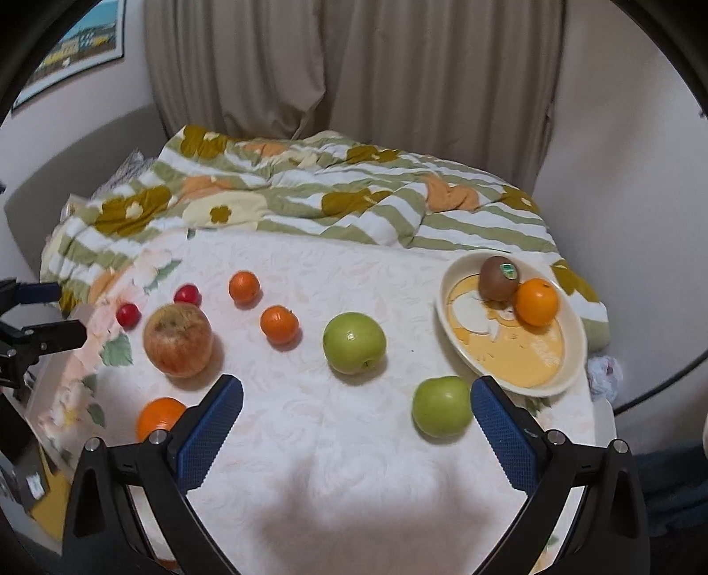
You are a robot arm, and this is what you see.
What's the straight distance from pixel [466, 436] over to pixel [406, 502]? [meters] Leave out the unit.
0.077
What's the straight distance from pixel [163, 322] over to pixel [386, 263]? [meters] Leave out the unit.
0.261
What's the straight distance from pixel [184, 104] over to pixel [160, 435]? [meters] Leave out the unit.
1.744
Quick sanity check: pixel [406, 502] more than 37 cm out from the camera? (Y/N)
N
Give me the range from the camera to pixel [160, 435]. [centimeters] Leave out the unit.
6.1
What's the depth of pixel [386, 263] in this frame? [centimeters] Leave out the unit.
34.0
